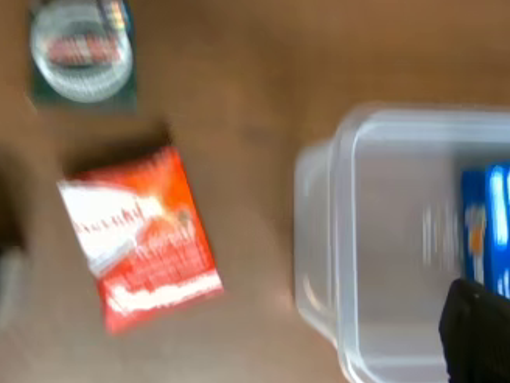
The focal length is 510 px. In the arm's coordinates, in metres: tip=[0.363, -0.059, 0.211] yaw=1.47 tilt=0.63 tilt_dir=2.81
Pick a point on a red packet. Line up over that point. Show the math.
Red packet: at (129, 200)
Spot straight below the gripper: (133, 241)
Error right in the image ≈ -0.002 m
Error up in the image ≈ 0.023 m
Image right, in the arm's axes = (cos(yaw), sin(yaw)) = (cos(1.47), sin(1.47)) = (0.101, 0.995)
Image up, in the arm's axes = (-sin(yaw), cos(yaw)) = (-0.995, 0.101)
Move = error right * image right + error up * image up = -0.002 * (0.101, 0.995) + 0.023 * (-0.995, 0.101) = (-0.023, 0.000) m
Target = tip + move = (0.363, -0.059) + (-0.023, 0.000) = (0.340, -0.059) m
Length of the move = sqrt((-0.023)^2 + 0.000^2) = 0.023 m
Lined up already (within 0.02 m)? 0.023 >= 0.02, so no
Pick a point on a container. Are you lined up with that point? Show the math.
Container: at (378, 270)
Spot straight below the gripper: (133, 241)
Error right in the image ≈ 0.163 m
Error up in the image ≈ -0.021 m
Image right, in the arm's axes = (cos(yaw), sin(yaw)) = (cos(1.47), sin(1.47)) = (0.101, 0.995)
Image up, in the arm's axes = (-sin(yaw), cos(yaw)) = (-0.995, 0.101)
Move = error right * image right + error up * image up = 0.163 * (0.101, 0.995) + (-0.021) * (-0.995, 0.101) = (0.037, 0.160) m
Target = tip + move = (0.363, -0.059) + (0.037, 0.160) = (0.400, 0.101) m
Length of the move = sqrt(0.037^2 + 0.160^2) = 0.164 m
Lined up (within 0.02 m)? 0.164 >= 0.02, so no
